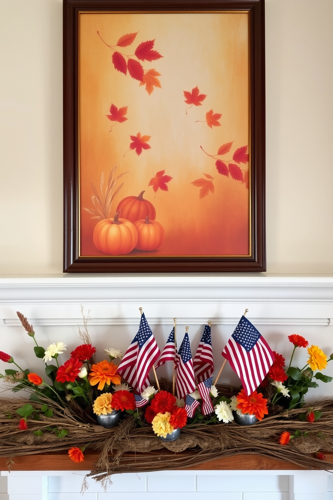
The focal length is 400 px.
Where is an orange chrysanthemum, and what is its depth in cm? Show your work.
Position in the image: (104, 374)
Opposite edges: (88, 377), (116, 372)
Size in pixels = √((116 − 88)² + (377 − 372)²) = 28 px
True size ≈ 8.6 cm
Distance from the camera = focal length × true size ÷ size in pixels = 400 × 8.6 ÷ 28 = 122.9 cm
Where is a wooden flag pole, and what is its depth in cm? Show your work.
Position in the image: (153, 367)
Opposite edges: (140, 307), (158, 391)
Size in pixels = √((158 − 140)² + (391 − 307)²) = 86 px
True size ≈ 26.1 cm
Distance from the camera = focal length × true size ÷ size in pixels = 400 × 26.1 ÷ 86 = 121.4 cm
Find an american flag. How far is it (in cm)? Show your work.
Position in the image: (139, 357)
Opposite edges: (134, 388), (144, 315)
Size in pixels = √((144 − 134)² + (388 − 315)²) = 74 px
True size ≈ 22.0 cm
Distance from the camera = focal length × true size ÷ size in pixels = 400 × 22.0 ÷ 74 = 118.9 cm
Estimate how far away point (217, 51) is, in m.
1.341
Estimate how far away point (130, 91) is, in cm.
134.3
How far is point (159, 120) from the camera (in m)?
1.345
